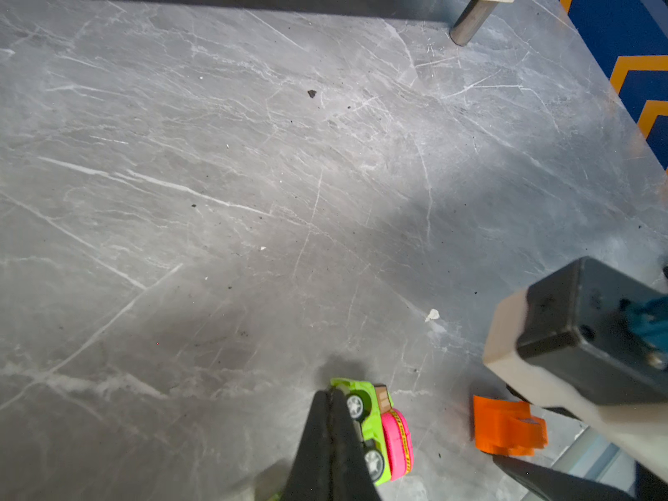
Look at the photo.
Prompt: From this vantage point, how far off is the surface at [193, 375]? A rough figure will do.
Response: 15 centimetres.

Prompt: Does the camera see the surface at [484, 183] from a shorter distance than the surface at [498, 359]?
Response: no

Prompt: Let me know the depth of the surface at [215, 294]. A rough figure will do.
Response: The depth is 16 centimetres.

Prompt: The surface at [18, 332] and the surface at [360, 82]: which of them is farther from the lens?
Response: It's the surface at [360, 82].

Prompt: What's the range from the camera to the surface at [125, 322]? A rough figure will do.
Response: 14 centimetres.

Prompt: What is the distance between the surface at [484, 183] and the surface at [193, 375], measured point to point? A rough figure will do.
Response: Around 27 centimetres.

